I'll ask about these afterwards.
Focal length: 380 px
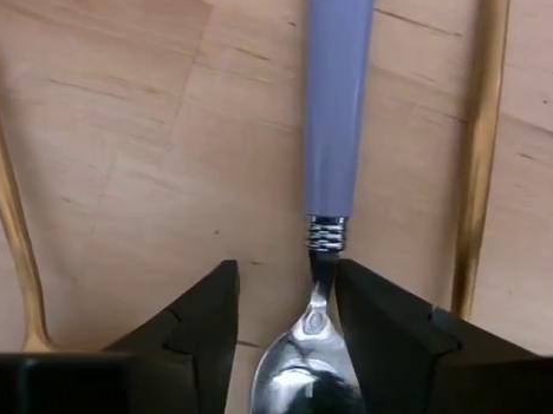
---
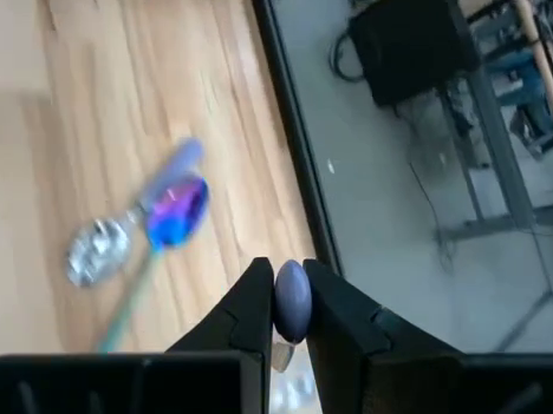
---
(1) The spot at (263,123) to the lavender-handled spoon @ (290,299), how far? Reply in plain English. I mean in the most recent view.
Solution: Roughly 14.6 inches.
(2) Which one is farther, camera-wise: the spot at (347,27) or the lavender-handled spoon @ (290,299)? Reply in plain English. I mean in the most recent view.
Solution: The spot at (347,27) is deeper.
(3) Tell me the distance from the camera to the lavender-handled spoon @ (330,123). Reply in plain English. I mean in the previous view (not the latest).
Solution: Somewhere near 3.6 inches.
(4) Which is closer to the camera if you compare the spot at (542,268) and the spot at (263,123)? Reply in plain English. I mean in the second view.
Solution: It looks like the spot at (263,123) is nearer.
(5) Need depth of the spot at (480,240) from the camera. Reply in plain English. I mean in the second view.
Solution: The depth is 122.1 inches.
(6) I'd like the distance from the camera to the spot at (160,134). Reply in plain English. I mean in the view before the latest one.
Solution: It's roughly 3.9 inches from the lens.
